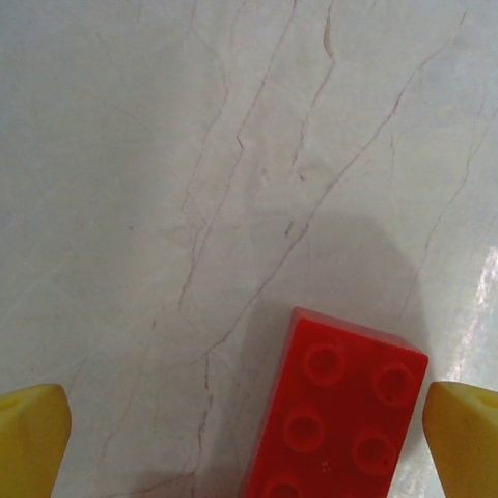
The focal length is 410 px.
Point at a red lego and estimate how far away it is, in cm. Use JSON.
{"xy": [336, 415], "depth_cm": 9.4}
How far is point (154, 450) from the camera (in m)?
0.118
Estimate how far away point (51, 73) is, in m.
0.119
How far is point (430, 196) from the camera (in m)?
0.111
